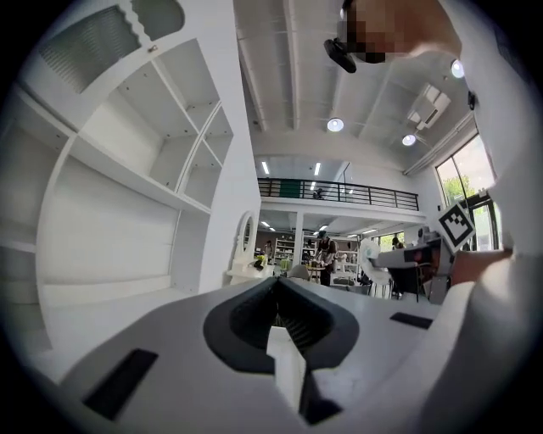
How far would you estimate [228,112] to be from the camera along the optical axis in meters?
1.031

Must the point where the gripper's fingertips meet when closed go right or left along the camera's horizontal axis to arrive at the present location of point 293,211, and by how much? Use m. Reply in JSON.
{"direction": "right", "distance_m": 0.630}

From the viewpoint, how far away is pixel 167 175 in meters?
0.447

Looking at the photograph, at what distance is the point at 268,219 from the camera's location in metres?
5.995

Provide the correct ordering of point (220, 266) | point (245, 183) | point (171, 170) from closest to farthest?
point (171, 170) < point (220, 266) < point (245, 183)

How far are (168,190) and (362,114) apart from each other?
612.7cm

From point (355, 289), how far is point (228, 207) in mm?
4431

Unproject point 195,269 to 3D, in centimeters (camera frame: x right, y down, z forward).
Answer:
(-45.9, 30.8, 63.7)

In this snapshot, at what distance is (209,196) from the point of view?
72.0 centimetres

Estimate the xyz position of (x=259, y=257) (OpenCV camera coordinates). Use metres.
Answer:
(-0.270, 0.710, 2.116)

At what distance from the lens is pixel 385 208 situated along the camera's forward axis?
3.784 m

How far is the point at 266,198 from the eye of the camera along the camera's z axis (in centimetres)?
442.9

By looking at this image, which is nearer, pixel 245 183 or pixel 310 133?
pixel 245 183

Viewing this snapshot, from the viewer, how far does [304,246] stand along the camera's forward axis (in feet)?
14.273

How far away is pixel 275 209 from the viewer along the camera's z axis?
4389 mm

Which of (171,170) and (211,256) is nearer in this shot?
(171,170)

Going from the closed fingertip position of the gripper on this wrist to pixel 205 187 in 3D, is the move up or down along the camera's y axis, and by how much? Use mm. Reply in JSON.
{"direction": "up", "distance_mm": 231}

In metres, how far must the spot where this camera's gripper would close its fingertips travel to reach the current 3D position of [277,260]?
6.210

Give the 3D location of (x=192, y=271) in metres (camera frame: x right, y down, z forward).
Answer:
(-0.483, 0.326, 0.634)

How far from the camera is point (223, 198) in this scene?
121.0 cm

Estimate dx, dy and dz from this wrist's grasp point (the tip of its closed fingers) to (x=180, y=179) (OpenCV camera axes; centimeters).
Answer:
(-40.0, -20.6, 33.7)

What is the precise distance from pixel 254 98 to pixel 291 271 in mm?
5614

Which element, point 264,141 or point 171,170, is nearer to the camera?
point 171,170

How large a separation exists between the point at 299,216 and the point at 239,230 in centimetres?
276.7

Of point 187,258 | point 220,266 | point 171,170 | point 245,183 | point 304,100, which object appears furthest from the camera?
point 304,100

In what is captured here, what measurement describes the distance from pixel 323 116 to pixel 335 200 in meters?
3.446

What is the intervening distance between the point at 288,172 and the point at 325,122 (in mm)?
2897
